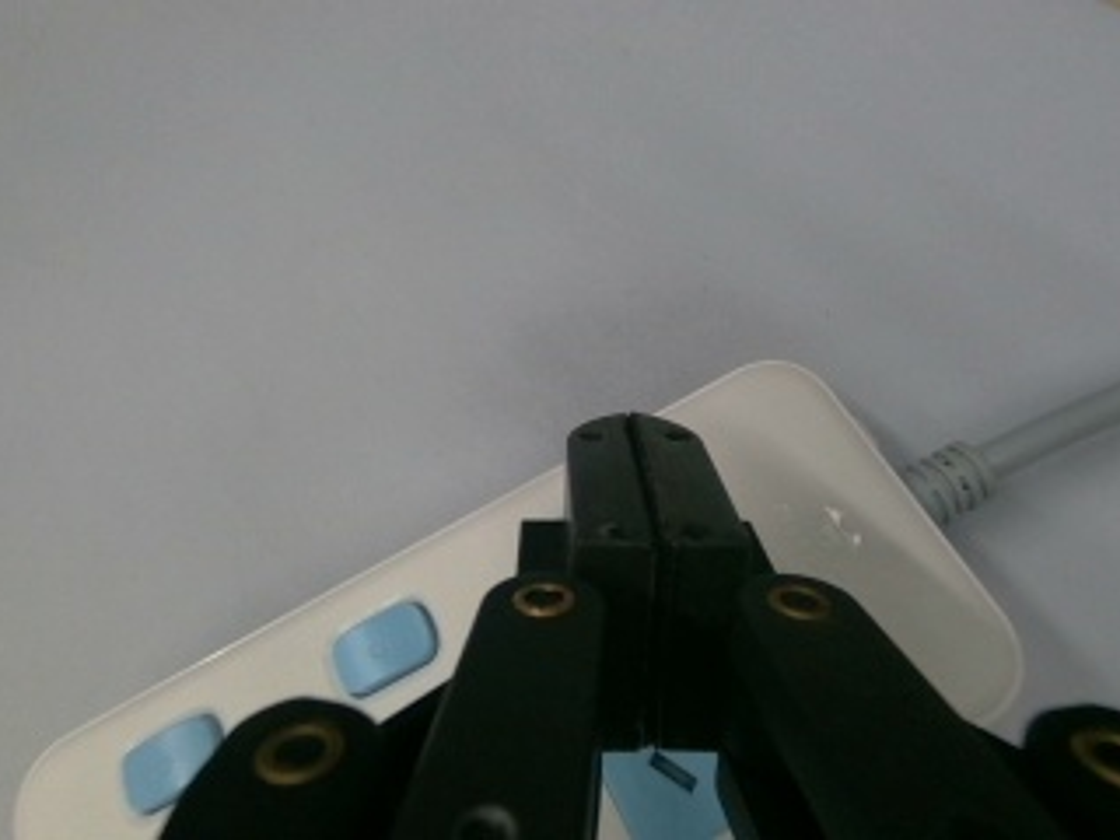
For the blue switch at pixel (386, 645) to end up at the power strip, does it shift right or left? right
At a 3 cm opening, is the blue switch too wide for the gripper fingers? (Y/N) N.
